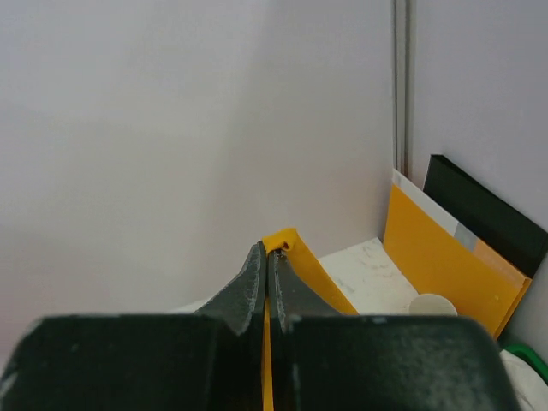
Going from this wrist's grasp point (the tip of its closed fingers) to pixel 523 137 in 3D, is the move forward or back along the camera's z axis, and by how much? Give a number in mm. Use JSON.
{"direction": "forward", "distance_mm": 279}

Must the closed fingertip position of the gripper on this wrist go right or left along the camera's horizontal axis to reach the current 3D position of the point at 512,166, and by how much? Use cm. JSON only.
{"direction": "right", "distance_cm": 33.5}

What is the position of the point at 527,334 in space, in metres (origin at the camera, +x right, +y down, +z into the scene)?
(0.416, 0.209, 0.540)

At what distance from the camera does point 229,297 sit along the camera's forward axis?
8.9 cm

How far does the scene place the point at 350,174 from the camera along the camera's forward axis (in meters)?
0.737

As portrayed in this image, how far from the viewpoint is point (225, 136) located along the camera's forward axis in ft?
2.024

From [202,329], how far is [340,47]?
0.622 metres

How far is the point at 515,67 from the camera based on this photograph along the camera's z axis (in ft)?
1.341

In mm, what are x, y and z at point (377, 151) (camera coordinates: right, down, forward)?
(226, -117, 720)

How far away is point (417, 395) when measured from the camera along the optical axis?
0.029m

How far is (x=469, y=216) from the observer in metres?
0.551

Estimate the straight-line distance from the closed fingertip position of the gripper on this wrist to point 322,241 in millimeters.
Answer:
703

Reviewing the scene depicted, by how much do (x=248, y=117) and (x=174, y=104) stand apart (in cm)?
13.1

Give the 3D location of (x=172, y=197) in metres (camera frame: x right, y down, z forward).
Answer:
(-0.199, -0.018, 0.666)

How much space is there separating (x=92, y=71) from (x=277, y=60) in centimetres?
29.2

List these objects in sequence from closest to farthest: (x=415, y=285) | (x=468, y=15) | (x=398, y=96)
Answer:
(x=468, y=15), (x=398, y=96), (x=415, y=285)

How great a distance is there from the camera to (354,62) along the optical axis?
59.3 cm

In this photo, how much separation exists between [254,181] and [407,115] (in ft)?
1.080

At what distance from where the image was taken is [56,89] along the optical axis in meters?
0.509

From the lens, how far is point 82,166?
0.586 m

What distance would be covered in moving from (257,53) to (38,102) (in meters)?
0.351

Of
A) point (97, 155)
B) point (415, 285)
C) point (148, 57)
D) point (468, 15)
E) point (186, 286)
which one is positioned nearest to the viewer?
point (468, 15)

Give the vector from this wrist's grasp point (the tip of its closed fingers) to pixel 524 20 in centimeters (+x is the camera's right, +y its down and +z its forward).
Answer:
(29.2, -23.4, 23.3)

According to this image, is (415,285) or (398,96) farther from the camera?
(415,285)

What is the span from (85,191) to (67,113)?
0.147 metres

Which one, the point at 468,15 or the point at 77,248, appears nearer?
the point at 468,15
